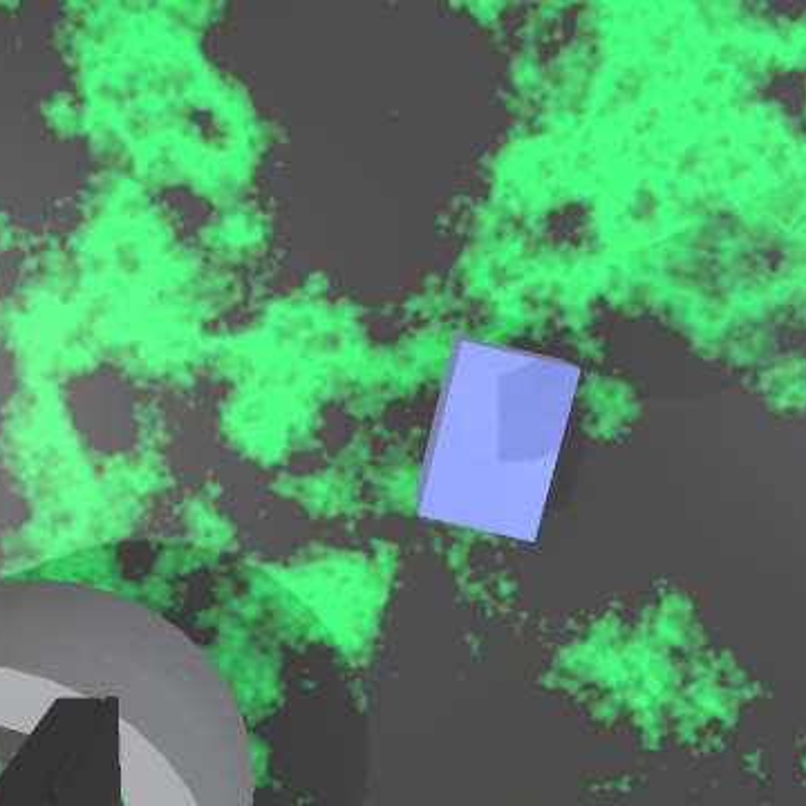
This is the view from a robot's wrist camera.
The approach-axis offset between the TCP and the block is 0.099 metres.
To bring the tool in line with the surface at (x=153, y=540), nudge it left.
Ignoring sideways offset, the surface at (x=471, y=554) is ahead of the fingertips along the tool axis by 0.118 metres.
